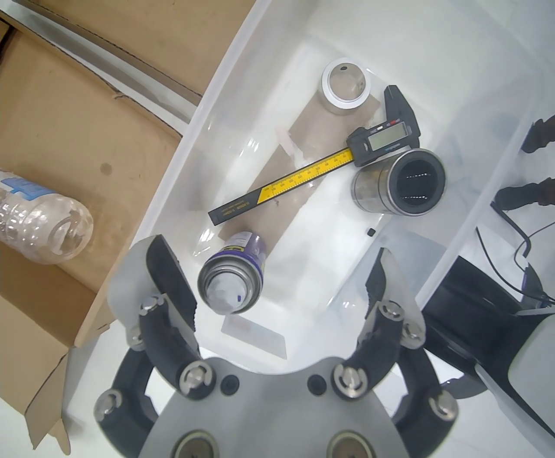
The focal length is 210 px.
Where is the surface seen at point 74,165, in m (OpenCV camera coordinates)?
(-0.218, -0.079, 0.215)

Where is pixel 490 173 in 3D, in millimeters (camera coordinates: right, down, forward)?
(155, -46, 136)

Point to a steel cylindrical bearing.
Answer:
[399, 180]

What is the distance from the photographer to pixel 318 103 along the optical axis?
21.1 centimetres

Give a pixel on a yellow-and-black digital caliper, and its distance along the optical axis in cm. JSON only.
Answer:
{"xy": [303, 173], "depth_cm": 21.6}

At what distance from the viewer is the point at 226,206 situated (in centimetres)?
21.9

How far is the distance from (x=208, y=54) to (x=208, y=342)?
12.44 inches

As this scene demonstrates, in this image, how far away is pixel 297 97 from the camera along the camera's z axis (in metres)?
0.210

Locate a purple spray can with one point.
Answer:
(234, 277)

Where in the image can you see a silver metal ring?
[345, 84]

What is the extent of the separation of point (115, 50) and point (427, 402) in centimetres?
35.6

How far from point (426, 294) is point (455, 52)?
0.887ft

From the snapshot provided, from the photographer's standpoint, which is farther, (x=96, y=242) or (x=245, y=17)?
(x=96, y=242)

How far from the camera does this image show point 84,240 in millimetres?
213

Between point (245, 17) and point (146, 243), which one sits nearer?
point (146, 243)

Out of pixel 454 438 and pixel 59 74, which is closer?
pixel 59 74

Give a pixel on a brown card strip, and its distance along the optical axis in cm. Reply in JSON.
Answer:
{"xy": [317, 128], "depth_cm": 21.5}

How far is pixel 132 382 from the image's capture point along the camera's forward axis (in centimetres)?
6.9

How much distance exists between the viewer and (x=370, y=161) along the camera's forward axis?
20.6 cm

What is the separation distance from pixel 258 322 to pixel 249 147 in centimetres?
19.7

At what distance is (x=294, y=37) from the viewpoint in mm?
194

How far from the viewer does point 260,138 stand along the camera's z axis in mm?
215
